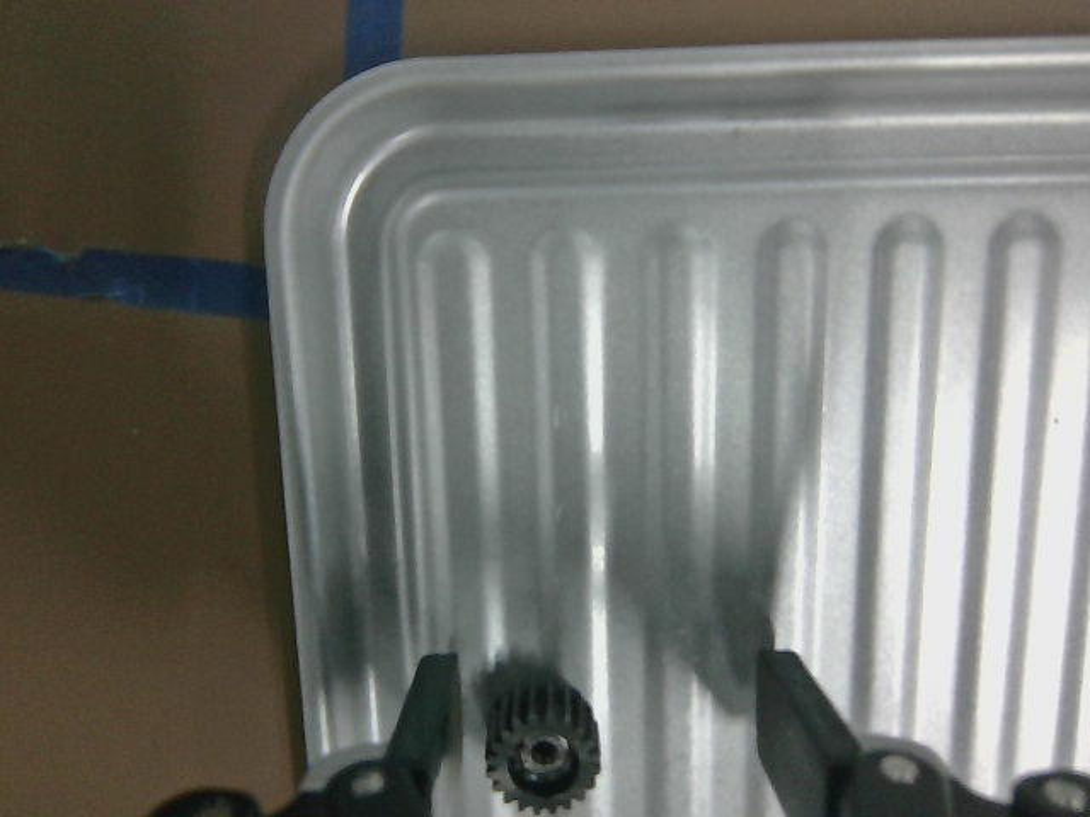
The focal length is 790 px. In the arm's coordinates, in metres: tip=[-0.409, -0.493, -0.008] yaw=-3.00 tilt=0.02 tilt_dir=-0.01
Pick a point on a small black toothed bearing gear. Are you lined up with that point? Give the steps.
Small black toothed bearing gear: at (542, 753)
Spot straight below the gripper: (607, 695)
Offset right in the image ~ -0.013 m
Offset up in the image ~ -0.006 m
Image right, in the arm's axes = (cos(yaw), sin(yaw)) = (cos(-3.00), sin(-3.00)) = (-0.990, -0.141)
Image up, in the arm's axes = (-sin(yaw), cos(yaw)) = (0.141, -0.990)
Move = offset right * image right + offset up * image up = -0.013 * (-0.990, -0.141) + (-0.006) * (0.141, -0.990) = (0.012, 0.008) m
Goal = tip + move = (-0.409, -0.493) + (0.012, 0.008) = (-0.397, -0.485) m
Length of the move = sqrt(0.012**2 + 0.008**2) = 0.014 m
Lined up (within 0.02 m)? 0.014 < 0.02, so yes
